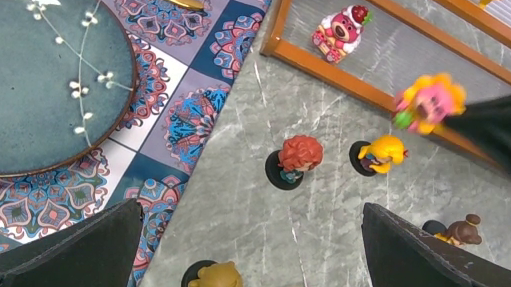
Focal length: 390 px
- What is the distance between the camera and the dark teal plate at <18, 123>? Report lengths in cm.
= 33.5
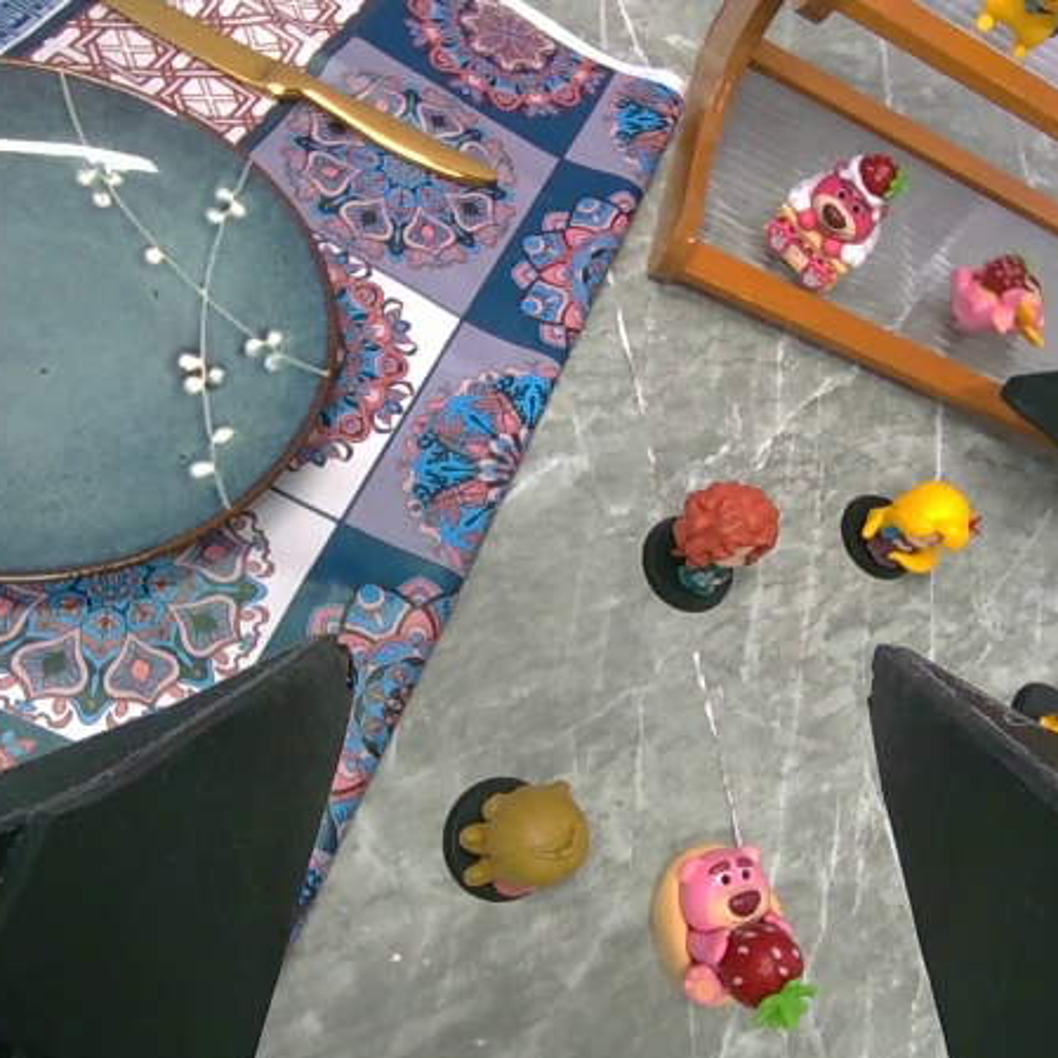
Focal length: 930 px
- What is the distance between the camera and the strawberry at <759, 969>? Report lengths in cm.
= 33.5
